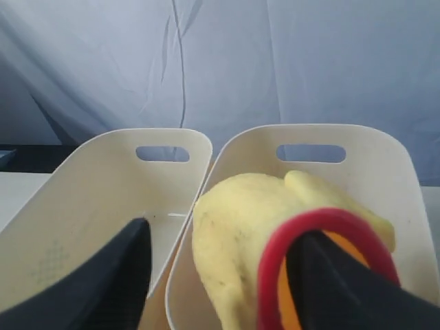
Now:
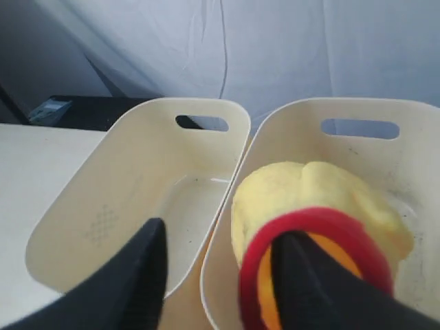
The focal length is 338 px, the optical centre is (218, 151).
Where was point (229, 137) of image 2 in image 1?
[190, 168]
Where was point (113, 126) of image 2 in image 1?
[68, 158]
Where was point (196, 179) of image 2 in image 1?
[155, 215]
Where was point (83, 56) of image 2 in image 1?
[33, 102]
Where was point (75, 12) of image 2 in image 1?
[29, 56]
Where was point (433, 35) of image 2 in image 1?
[366, 78]
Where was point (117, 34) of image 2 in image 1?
[74, 76]
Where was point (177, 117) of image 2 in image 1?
[137, 149]
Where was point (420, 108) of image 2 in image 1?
[363, 130]
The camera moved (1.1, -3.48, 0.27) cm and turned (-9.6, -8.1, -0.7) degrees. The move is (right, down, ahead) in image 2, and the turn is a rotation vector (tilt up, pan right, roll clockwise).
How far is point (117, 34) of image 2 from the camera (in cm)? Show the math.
In image 1: (74, 76)
Lens distortion: small
With the camera's turn undone = (74, 76) rotated by (9.6, 8.1, 0.7) degrees = (123, 17)
Parallax in y = 17 - 34 = -17 px
Pixels from centre = 17 - 151 = -134 px
Depth = (focal length * move down - pixels from centre * move ahead) / parallax = (338 * (-3.48) - (-134) * 0.27) / (-17) = (-1176.24 - (-36.18)) / (-17) = -1140.06 / (-17) = 67.1 cm
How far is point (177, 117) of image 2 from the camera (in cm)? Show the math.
In image 1: (137, 149)
Lens distortion: small
With the camera's turn undone = (137, 149) rotated by (9.6, 8.1, 0.7) degrees = (186, 92)
Parallax in y = 92 - 117 = -25 px
Pixels from centre = 92 - 151 = -59 px
Depth = (focal length * move down - pixels from centre * move ahead) / parallax = (338 * (-3.48) - (-59) * 0.27) / (-25) = (-1176.24 - (-15.93)) / (-25) = -1160.31 / (-25) = 46.4 cm
